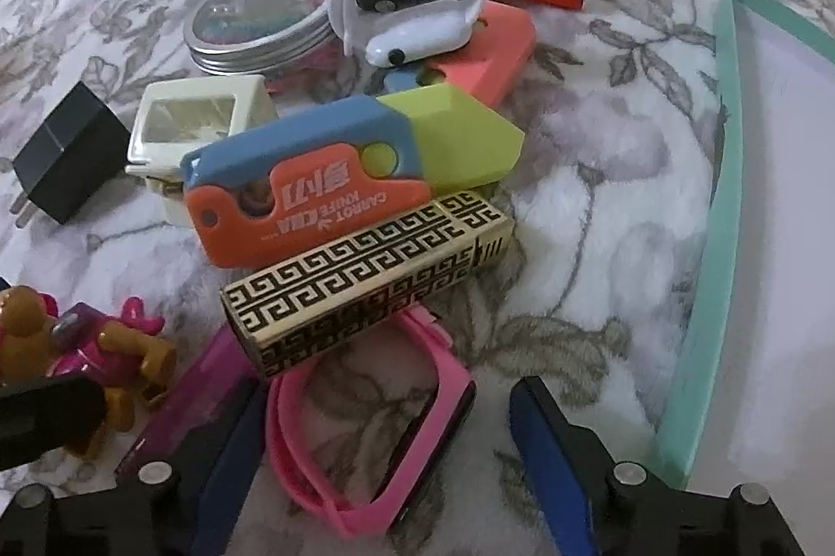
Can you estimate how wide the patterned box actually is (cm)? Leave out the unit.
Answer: 2.3
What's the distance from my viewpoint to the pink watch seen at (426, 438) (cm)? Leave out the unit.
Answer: 10.1
